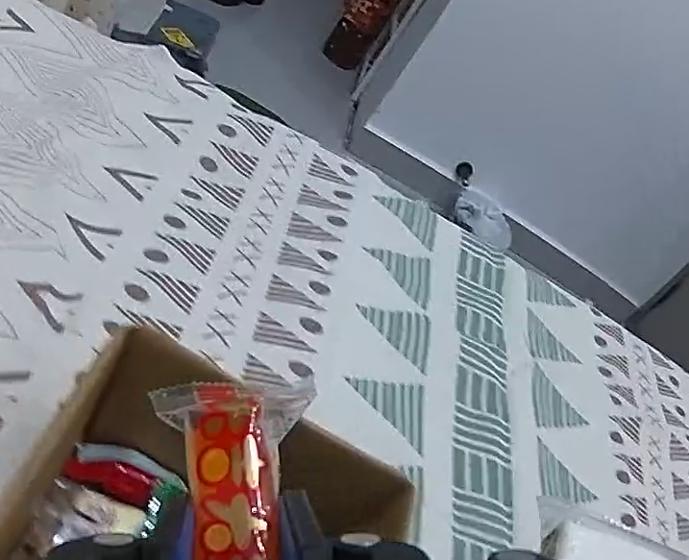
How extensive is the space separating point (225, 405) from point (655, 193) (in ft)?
5.766

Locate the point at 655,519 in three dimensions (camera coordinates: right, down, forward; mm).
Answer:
(297, 213, 596)

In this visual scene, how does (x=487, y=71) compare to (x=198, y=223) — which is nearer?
(x=198, y=223)

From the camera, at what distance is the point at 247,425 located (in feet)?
0.470

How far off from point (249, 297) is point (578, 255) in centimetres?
148.7

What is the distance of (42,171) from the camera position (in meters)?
0.493

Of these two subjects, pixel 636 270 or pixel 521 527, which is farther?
pixel 636 270

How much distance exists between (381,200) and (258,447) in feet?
1.901

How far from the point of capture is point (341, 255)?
610 millimetres

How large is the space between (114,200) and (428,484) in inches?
12.22

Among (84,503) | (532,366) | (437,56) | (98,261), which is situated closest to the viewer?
(84,503)

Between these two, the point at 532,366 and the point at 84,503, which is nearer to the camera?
the point at 84,503

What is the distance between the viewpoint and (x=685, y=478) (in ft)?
2.161

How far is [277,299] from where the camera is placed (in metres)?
0.530

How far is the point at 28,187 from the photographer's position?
1.555 feet

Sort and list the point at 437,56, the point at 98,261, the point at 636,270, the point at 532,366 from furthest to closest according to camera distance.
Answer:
the point at 636,270 → the point at 437,56 → the point at 532,366 → the point at 98,261

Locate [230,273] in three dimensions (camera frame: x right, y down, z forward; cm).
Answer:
(-8.4, -0.5, 52.6)

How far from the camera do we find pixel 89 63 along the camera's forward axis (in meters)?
0.612

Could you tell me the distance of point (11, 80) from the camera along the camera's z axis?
54.7 cm

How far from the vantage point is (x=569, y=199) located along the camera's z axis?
1739 mm

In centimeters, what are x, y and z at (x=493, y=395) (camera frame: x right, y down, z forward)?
(12.7, 9.5, 58.9)

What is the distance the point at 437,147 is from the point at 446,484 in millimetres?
1318

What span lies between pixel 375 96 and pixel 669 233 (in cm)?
83.9
